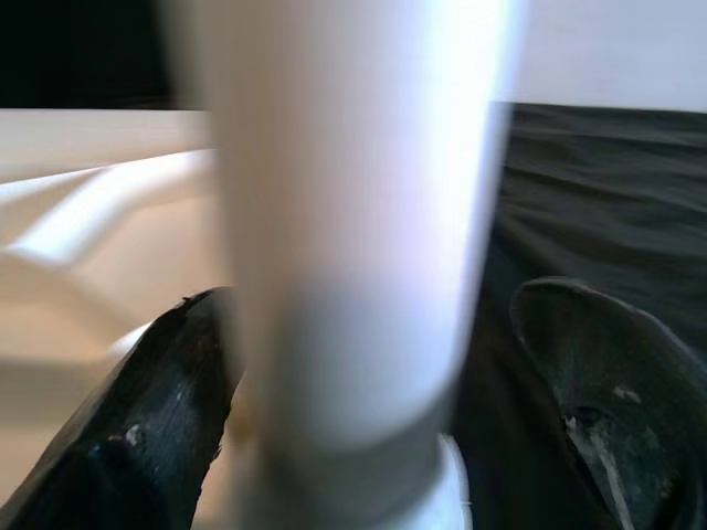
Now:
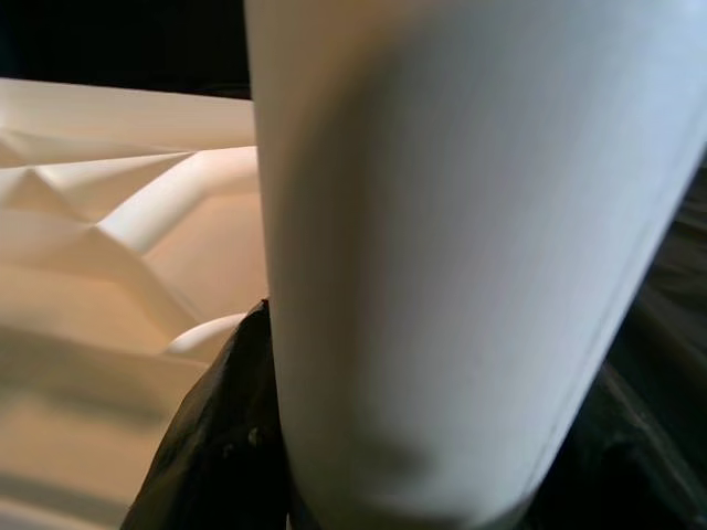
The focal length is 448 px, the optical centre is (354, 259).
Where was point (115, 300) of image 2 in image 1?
[45, 318]
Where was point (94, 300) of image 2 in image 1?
[21, 321]
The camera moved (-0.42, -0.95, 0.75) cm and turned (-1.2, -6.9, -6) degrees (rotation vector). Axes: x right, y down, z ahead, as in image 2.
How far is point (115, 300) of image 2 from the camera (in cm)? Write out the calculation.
Same point in image 1: (45, 318)
Lens distortion: small
With the camera's turn undone = (45, 318) rotated by (1.2, 6.9, 6) degrees = (116, 277)
Parallax in y = 277 - 300 = -23 px
Pixels from centre = 277 - 259 = 18 px
Depth = (focal length × move down - pixels from centre × move ahead) / parallax = (448 × (-0.95) - 18 × 0.75) / (-23) = (-425.6 - 13.5) / (-23) = -439.1 / (-23) = 19.1 cm
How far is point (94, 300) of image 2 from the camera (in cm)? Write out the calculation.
Same point in image 1: (21, 321)
Lens distortion: small
With the camera's turn undone = (21, 321) rotated by (1.2, 6.9, 6) degrees = (95, 277)
Parallax in y = 277 - 300 = -23 px
Pixels from centre = 277 - 259 = 18 px
Depth = (focal length × move down - pixels from centre × move ahead) / parallax = (448 × (-0.95) - 18 × 0.75) / (-23) = (-425.6 - 13.5) / (-23) = -439.1 / (-23) = 19.1 cm
